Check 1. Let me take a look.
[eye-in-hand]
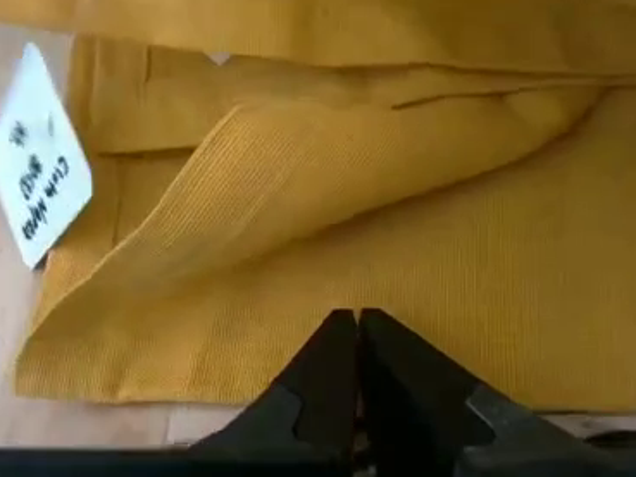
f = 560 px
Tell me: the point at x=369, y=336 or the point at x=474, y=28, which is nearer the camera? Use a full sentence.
From the camera's viewpoint, the closer of the point at x=369, y=336 and the point at x=474, y=28 is the point at x=369, y=336.
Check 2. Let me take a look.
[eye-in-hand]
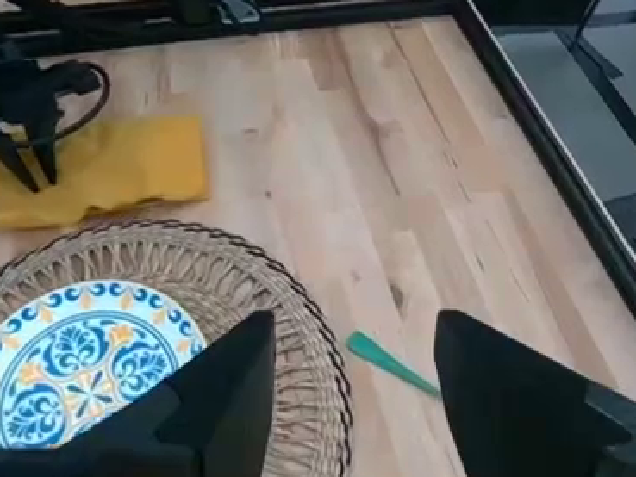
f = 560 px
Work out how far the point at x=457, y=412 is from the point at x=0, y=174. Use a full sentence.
In the real scene, the point at x=457, y=412 and the point at x=0, y=174 are separated by 60.4 cm, point to point.
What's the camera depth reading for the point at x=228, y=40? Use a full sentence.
The range from the camera to the point at x=228, y=40 is 73.8 cm.
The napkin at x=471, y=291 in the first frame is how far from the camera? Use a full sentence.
By my estimate, the napkin at x=471, y=291 in the first frame is 10.3 cm from the camera.
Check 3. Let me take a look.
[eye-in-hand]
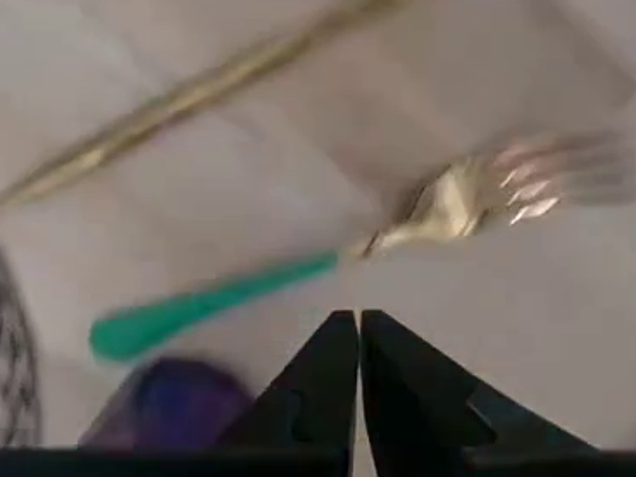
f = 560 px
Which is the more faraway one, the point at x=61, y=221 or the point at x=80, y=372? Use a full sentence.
Out of the point at x=61, y=221 and the point at x=80, y=372, the one further from the camera is the point at x=80, y=372.
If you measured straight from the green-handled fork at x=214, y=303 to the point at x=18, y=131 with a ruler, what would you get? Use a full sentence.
The distance from the green-handled fork at x=214, y=303 to the point at x=18, y=131 is 9.3 cm.
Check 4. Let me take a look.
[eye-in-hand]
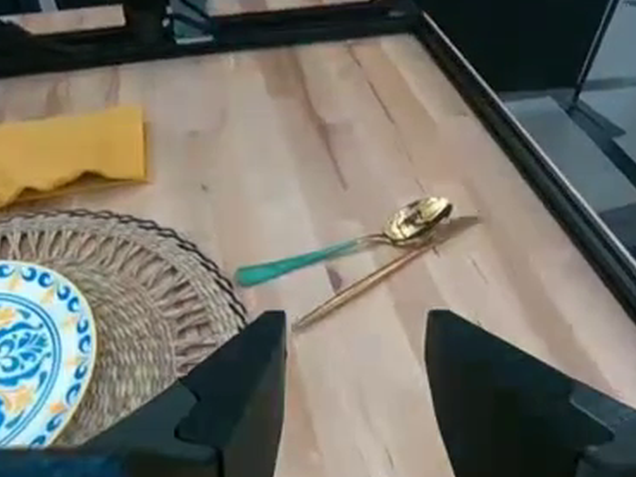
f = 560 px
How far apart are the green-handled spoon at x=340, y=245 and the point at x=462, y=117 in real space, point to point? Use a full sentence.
A string stretched from the green-handled spoon at x=340, y=245 to the point at x=462, y=117 would measure 25.3 cm.
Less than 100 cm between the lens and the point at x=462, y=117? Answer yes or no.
Yes
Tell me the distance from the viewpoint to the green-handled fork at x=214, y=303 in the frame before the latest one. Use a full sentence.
By my estimate, the green-handled fork at x=214, y=303 in the frame before the latest one is 21.5 cm from the camera.
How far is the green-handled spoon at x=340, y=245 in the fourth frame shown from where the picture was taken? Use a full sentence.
In camera coordinates, the green-handled spoon at x=340, y=245 in the fourth frame shown has a depth of 50.1 cm.
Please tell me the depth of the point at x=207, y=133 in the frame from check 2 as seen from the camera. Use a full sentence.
Measured from the camera, the point at x=207, y=133 in the frame from check 2 is 64.4 cm away.
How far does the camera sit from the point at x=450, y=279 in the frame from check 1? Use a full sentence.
The distance from the camera to the point at x=450, y=279 in the frame from check 1 is 10.5 cm.
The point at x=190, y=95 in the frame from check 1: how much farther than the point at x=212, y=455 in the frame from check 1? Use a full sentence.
The point at x=190, y=95 in the frame from check 1 is farther from the camera than the point at x=212, y=455 in the frame from check 1 by 9.7 cm.
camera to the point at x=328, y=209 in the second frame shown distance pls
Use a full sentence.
The point at x=328, y=209 in the second frame shown is at a depth of 59.8 cm.
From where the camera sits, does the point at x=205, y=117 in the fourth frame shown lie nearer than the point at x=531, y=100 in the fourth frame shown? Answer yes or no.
Yes
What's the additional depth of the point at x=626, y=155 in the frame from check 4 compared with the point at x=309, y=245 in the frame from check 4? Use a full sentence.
Compared with the point at x=309, y=245 in the frame from check 4, the point at x=626, y=155 in the frame from check 4 is farther from the lens by 131.5 cm.
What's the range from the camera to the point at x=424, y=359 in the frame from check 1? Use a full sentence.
Relative to the camera, the point at x=424, y=359 in the frame from check 1 sits at a depth of 8.2 cm.
